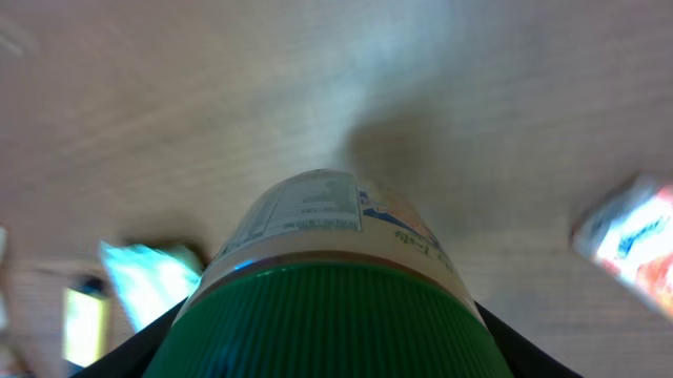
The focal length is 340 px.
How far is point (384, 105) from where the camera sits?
8.71 inches

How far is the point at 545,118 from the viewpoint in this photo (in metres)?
0.205

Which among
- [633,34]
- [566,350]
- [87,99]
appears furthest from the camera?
[87,99]

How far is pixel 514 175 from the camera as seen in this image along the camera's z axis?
0.216m

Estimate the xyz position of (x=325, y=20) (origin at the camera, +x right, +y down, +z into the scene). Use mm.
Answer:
(-5, -107, 216)

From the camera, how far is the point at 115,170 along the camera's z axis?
27.2 centimetres

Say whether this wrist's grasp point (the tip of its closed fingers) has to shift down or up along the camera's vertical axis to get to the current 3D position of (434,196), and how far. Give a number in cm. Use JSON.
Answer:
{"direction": "up", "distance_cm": 2.9}

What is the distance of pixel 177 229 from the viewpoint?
0.274 metres

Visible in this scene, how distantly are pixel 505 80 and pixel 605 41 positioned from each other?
5.5 cm

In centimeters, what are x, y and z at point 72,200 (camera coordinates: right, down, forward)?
(-22.3, 1.1, 28.8)

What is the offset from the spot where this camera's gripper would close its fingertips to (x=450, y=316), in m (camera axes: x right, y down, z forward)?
(0.021, -0.012, -0.034)

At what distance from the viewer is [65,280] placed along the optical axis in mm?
310

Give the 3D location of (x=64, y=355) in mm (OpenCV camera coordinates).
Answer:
(-265, 166, 333)

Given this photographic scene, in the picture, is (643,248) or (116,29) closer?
(643,248)

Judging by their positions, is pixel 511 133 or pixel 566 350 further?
pixel 566 350

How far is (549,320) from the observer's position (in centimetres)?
23.4

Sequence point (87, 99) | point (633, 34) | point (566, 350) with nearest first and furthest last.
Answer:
point (633, 34), point (566, 350), point (87, 99)

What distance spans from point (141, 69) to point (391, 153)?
19.2cm

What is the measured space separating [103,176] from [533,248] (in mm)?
328

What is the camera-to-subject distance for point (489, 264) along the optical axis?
23.3cm

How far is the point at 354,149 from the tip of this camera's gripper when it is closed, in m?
0.150

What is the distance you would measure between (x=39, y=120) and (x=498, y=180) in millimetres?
354

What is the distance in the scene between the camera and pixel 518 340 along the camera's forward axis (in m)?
0.067

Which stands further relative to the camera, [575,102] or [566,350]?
[566,350]

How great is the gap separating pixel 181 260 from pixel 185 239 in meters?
0.032

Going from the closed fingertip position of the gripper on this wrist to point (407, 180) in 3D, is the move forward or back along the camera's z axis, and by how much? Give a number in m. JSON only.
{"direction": "forward", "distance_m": 0.135}

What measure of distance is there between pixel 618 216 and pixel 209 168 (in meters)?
0.276
